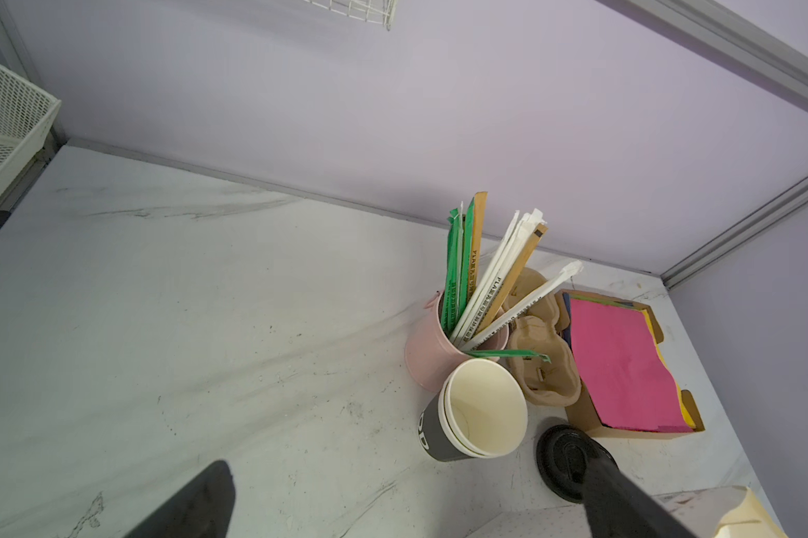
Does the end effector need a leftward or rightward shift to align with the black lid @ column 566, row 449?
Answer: right
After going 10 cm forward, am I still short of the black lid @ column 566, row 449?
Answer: Yes.
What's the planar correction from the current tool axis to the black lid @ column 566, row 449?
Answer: 20.1 cm right, 30.6 cm down.
